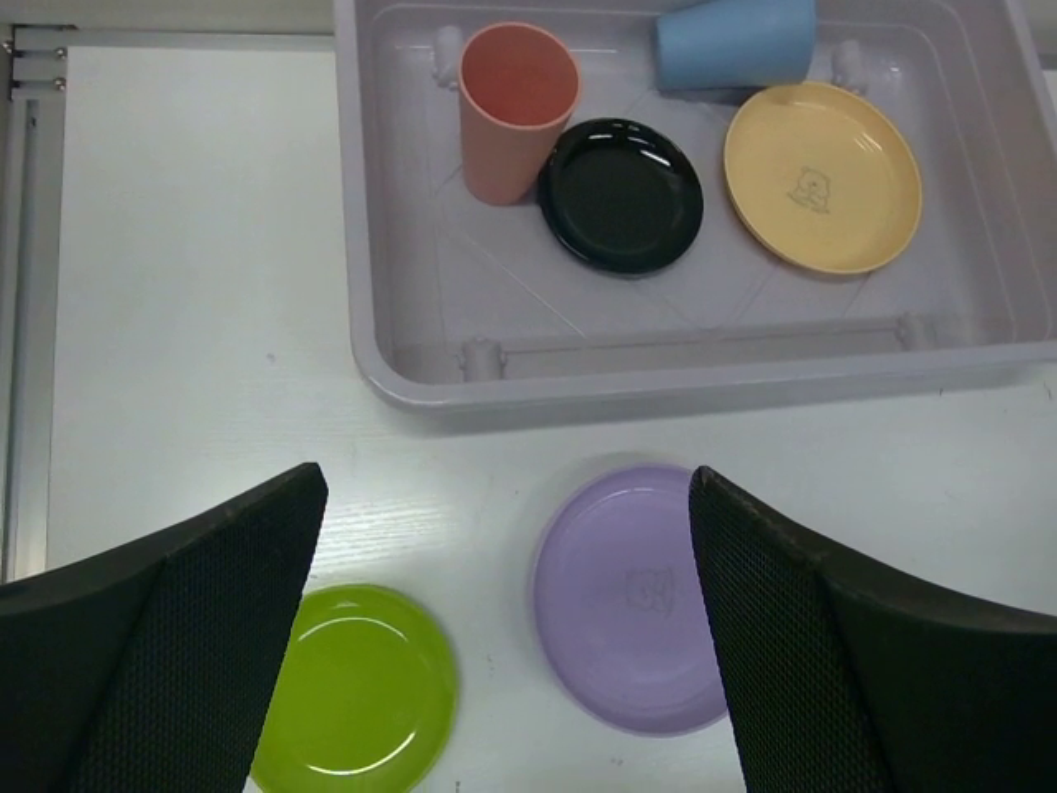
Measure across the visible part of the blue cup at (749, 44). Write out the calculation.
Actual span ~ 13.6 cm
Endpoints: (656, 44), (815, 44)
Span in pixels = 815 - 656 = 159 px
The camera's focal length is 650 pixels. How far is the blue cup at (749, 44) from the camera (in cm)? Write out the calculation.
Distance from the camera = focal length * actual span / span in pixels = 650 * 13.6 / 159 = 55.6 cm
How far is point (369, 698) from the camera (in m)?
0.457
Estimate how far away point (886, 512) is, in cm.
56.1
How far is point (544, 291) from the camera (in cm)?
55.3
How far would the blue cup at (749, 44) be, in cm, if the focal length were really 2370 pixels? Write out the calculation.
Distance from the camera = focal length * actual span / span in pixels = 2370 * 13.6 / 159 = 202.7 cm
